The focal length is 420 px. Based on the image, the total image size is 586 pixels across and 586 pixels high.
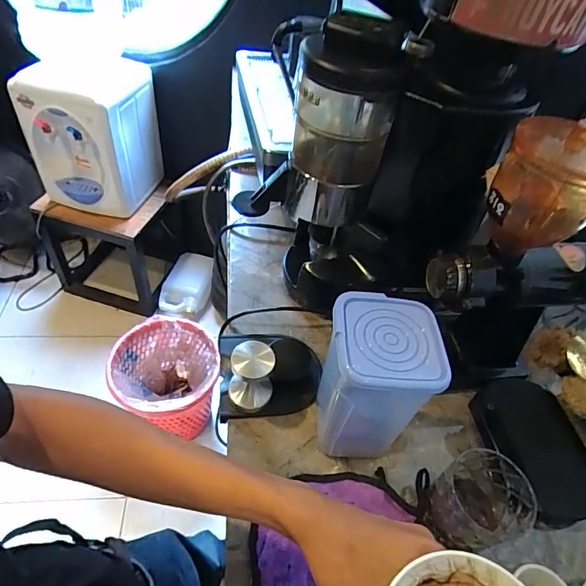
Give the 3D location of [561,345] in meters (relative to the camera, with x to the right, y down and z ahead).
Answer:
(0.299, 0.058, 0.469)

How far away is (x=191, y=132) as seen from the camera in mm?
1444

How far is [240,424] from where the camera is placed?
53.3cm

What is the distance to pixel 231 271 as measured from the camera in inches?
28.10

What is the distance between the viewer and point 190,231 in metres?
1.728

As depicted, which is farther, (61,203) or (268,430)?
(61,203)

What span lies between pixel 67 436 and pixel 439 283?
410 millimetres

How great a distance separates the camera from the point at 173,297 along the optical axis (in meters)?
1.758

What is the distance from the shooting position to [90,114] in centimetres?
117.8

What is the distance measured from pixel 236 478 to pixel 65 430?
137 mm

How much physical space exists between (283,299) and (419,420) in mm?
273

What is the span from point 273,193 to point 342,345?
0.886ft

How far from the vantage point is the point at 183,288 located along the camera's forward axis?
177.6cm

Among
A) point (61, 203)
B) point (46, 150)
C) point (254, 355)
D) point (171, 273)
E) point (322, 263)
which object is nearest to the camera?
point (254, 355)

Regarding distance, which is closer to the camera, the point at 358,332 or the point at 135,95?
the point at 358,332

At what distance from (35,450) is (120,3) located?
1.321m

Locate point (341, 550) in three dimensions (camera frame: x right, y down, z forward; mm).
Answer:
(33, 177, 291)

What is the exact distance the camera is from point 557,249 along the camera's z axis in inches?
19.90

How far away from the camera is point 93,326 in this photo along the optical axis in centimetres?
174.5

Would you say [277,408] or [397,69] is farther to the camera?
[277,408]

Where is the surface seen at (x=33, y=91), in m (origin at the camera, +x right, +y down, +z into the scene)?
(-0.717, -0.558, 1.155)

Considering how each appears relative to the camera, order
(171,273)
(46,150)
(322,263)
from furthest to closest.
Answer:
(171,273), (46,150), (322,263)

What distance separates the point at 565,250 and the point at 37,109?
132.7 cm
